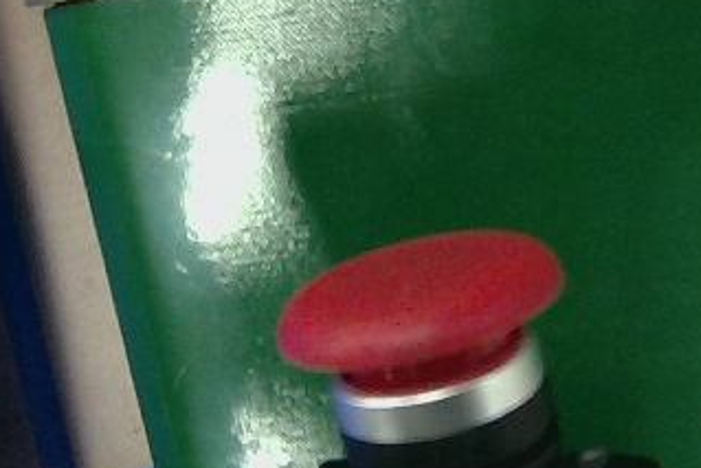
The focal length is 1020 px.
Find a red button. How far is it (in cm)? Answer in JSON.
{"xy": [429, 308], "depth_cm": 14.6}
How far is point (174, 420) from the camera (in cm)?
21.4
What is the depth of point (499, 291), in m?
0.15
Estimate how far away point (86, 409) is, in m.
0.29
